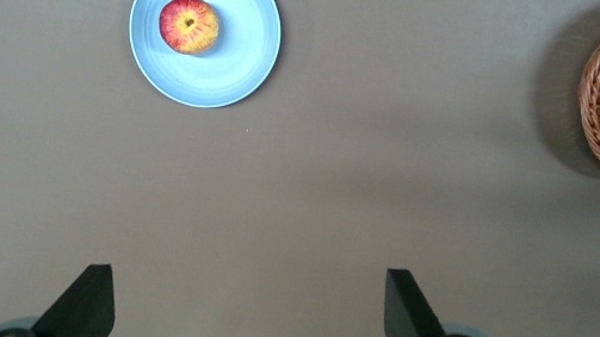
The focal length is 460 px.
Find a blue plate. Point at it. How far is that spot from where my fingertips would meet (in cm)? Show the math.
Where the fingertips would meet: at (250, 296), depth ≈ 16.4 cm
Blue plate: at (216, 77), depth ≈ 63.2 cm
Ahead = object depth − fingertip depth = 63.2 − 16.4 = 46.8 cm
Right of the fingertips ≈ -7.5 cm
Down from the fingertips ≈ -12.2 cm
Straight-line distance = √(ahead² + right² + down²) = √(46.8² + (-7.5)² + (-12.2)²) = 48.9 cm
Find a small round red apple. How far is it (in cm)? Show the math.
Location: (189, 26)
Edges: (160, 24), (217, 24)
Apparent span = 217 − 160 = 57 px
True span ≈ 7.0 cm
Distance = focal length × true span / apparent span = 460 × 7.0 / 57 = 56.5 cm
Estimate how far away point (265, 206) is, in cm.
67.3
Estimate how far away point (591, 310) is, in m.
0.68
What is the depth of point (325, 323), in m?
0.70
